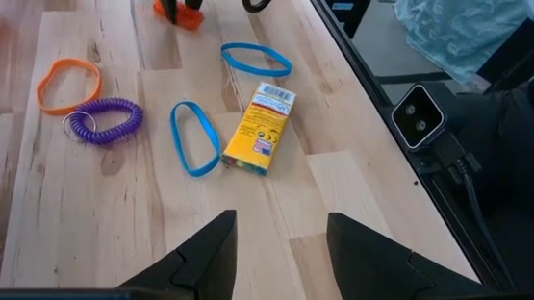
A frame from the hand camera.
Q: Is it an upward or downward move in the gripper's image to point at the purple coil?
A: up
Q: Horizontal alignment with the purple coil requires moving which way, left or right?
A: left
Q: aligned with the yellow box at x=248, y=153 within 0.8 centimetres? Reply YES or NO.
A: NO
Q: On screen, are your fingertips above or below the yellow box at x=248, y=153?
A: below
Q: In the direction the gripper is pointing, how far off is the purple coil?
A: 16.9 centimetres
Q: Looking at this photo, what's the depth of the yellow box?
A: 24.4 centimetres
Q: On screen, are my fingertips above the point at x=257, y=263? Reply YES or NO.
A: YES
